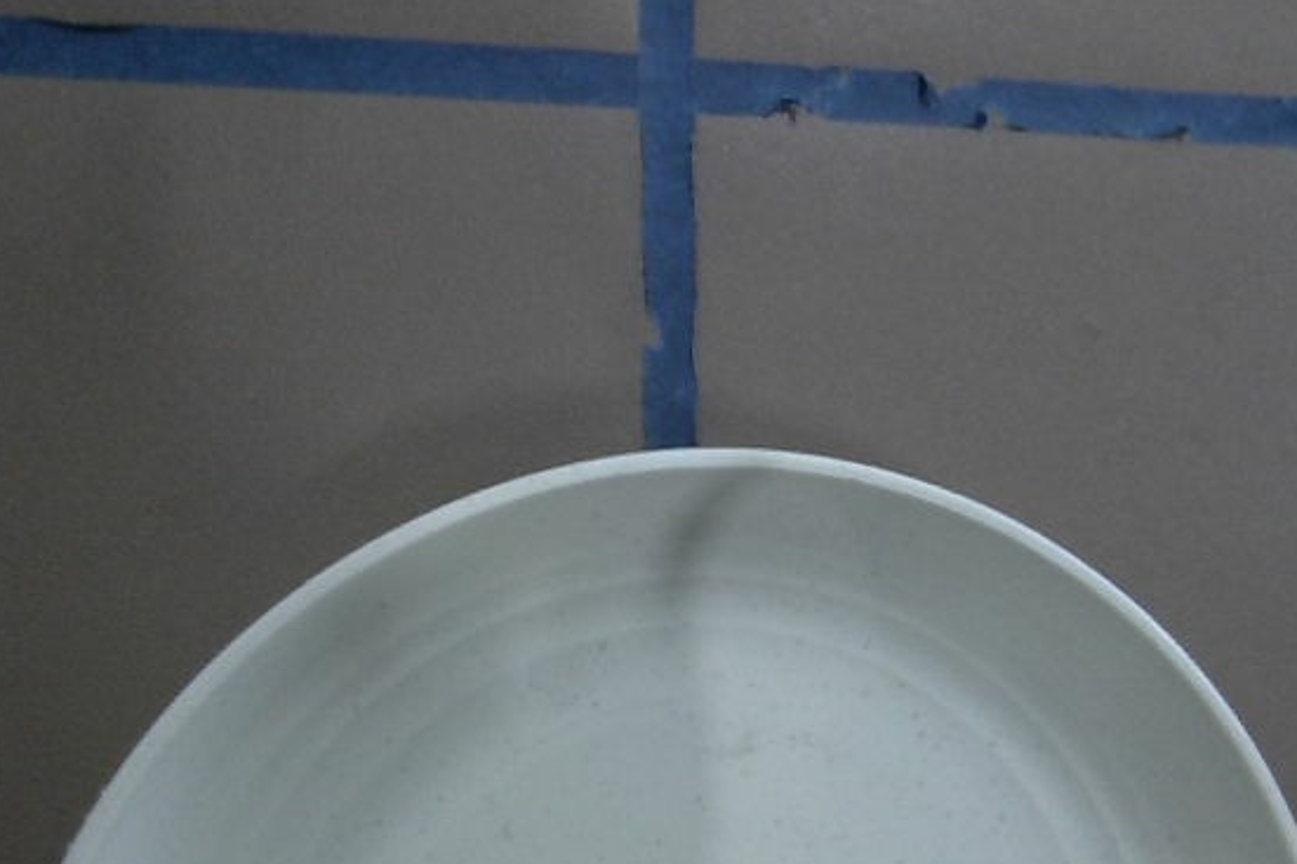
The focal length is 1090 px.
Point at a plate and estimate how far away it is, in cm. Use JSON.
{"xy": [624, 707], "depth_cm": 18.2}
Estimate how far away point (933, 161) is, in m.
0.20
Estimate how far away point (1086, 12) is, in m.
0.21
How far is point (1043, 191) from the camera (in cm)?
20.3
